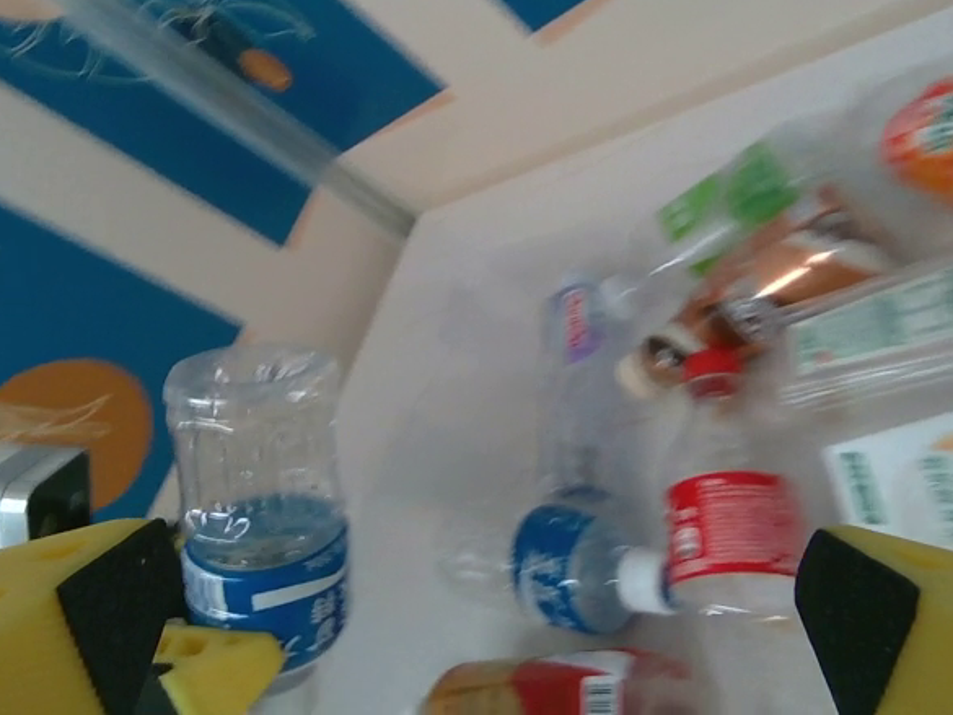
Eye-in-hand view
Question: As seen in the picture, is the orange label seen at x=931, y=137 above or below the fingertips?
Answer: above

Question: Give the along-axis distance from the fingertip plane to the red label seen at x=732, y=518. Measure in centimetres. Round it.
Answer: 14 centimeters

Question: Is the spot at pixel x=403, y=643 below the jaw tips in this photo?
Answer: yes

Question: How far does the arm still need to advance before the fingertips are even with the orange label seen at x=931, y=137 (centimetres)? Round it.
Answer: 24 centimeters

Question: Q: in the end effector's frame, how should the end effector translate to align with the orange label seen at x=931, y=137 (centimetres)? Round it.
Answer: right by 21 centimeters, up by 2 centimeters

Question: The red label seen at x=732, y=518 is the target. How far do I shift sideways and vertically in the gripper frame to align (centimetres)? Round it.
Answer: right by 11 centimeters, down by 13 centimeters

